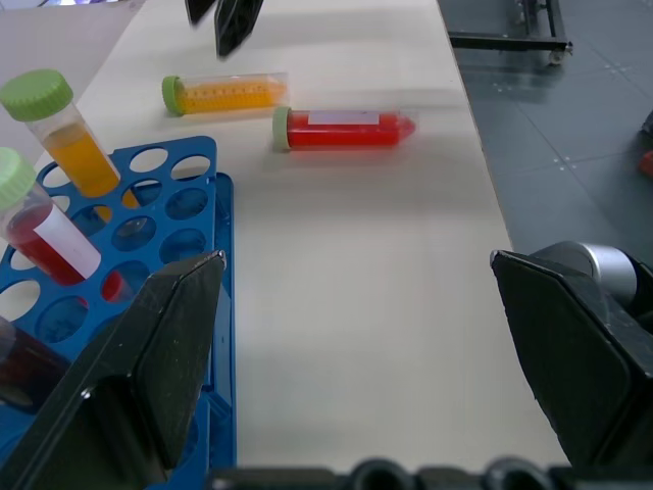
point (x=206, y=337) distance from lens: 9 centimetres
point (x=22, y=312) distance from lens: 23 centimetres
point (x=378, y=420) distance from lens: 20 centimetres
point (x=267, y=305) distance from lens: 25 centimetres
